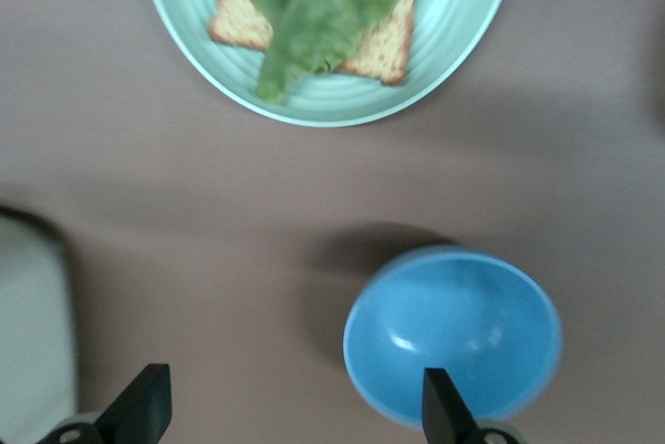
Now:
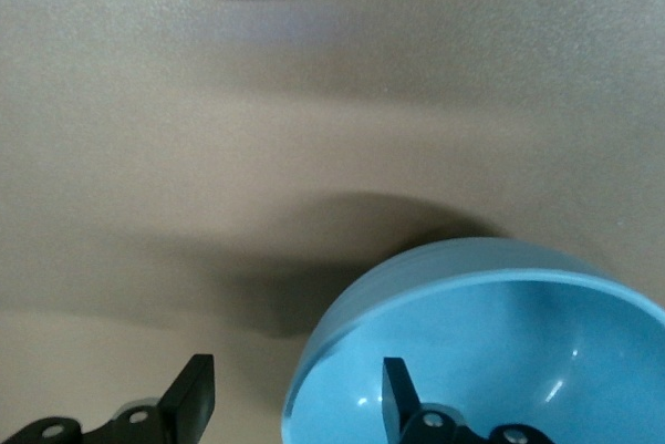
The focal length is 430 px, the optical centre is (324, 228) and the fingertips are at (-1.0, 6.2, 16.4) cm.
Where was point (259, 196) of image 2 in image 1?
[334, 222]
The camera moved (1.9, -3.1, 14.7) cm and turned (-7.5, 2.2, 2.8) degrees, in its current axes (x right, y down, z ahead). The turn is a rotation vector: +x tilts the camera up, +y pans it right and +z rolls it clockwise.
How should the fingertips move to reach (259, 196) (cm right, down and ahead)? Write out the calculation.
Same point in image 1: (334, 222)
Lens distortion: small
Corrected for the turn = (334, 222) rotated by (7.5, -2.2, -2.8) degrees = (316, 165)
Shift in x = 316 − 259 = 57 px
Pixels from centre = 316 − 324 = -8 px
Depth = (focal length × move right − pixels from centre × move ahead) ÷ shift = (430 × 1.9 − (-8) × 14.7) ÷ 57 = (817 − (-117.6)) ÷ 57 = 934.6 ÷ 57 = 16.4 cm
Right of the camera = (x − centre x) × depth ÷ focal length = (259 − 324) × 16.4 ÷ 430 = -2.5 cm
Down from the camera = (y − centre y) × depth ÷ focal length = (196 − 228) × 16.4 ÷ 430 = -1.2 cm
Offset = (right, down, depth) − fingertips = (-2.5, -1.2, 16.4) − (-1.0, 6.2, 16.4) = (-1.5, -7.4, 0.0) cm
Would closing now pinch that exact spot? no
